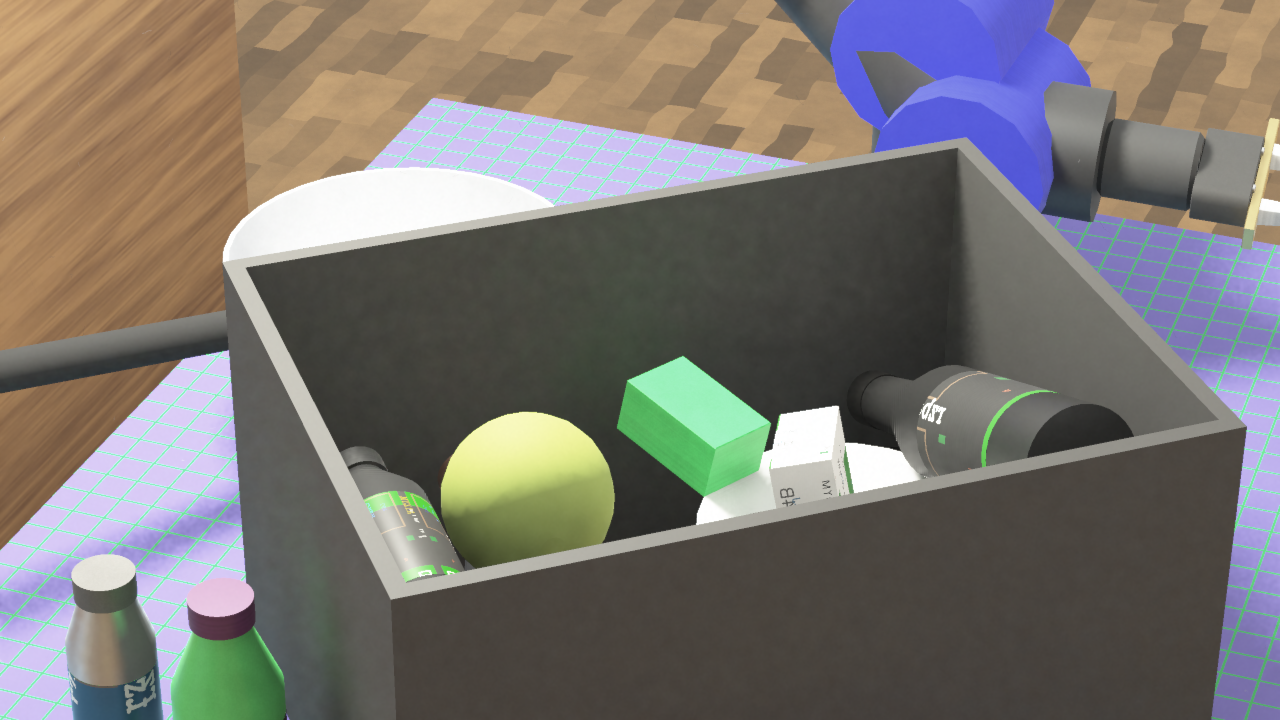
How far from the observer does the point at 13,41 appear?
1.95m

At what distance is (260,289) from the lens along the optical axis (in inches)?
61.29

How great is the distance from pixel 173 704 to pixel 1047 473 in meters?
0.41

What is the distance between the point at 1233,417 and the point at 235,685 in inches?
18.31

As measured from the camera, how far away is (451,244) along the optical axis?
158.1 centimetres

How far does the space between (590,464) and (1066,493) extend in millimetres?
217

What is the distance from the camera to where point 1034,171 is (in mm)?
1794

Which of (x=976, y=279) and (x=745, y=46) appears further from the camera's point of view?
(x=745, y=46)

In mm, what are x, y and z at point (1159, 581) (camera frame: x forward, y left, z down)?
(1457, -239, 102)

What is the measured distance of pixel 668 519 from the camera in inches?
67.54

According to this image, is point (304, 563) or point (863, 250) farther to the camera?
point (863, 250)

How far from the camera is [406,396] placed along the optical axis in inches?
63.68

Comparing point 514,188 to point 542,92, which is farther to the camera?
point 542,92

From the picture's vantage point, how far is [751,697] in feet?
4.62

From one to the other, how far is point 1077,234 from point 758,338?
1.389 feet

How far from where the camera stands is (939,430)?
1550 mm

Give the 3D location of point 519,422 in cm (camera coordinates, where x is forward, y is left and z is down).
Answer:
(145.5, 5.5, 2.9)

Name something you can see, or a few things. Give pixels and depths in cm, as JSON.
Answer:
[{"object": "bottle", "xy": [111, 645], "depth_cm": 149.2}]
